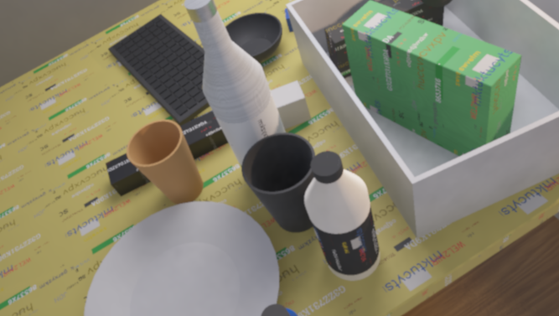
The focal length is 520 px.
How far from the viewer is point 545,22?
652 mm

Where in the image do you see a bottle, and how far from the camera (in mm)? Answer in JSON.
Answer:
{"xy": [342, 218], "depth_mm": 525}

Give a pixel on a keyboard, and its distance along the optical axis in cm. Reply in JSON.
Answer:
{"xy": [166, 67], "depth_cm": 94.6}

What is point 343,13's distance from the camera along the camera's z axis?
840mm

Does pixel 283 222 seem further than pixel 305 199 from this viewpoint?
Yes

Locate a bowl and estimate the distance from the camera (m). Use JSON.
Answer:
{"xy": [256, 34], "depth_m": 0.952}

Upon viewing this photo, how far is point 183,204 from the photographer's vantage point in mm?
737

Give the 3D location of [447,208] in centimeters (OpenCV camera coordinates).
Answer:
(19.7, 5.9, 61.8)

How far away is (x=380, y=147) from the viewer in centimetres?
62.1

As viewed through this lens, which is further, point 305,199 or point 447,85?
point 447,85

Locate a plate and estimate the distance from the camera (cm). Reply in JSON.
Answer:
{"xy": [183, 287], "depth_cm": 67.7}

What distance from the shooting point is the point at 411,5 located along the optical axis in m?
0.776

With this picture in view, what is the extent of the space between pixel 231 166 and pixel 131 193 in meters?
0.164

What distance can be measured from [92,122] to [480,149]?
26.12 inches

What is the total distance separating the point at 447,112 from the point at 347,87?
0.413 feet

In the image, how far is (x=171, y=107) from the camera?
0.880 m

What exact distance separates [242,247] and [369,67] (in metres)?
0.294

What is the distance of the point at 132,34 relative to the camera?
1.037 m

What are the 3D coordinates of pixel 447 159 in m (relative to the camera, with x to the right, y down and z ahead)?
(0.222, 0.002, 0.700)

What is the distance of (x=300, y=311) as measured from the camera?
624 millimetres
